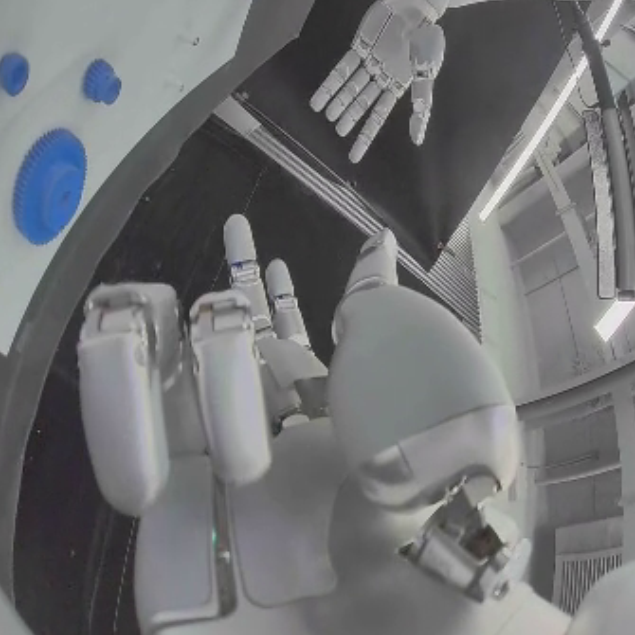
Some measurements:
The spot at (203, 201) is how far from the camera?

69.9 centimetres

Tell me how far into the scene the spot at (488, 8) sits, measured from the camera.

55.2 centimetres

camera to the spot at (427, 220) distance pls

114.3 centimetres

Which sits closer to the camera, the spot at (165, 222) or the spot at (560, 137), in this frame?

The spot at (165, 222)

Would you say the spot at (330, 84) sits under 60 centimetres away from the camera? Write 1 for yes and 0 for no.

1

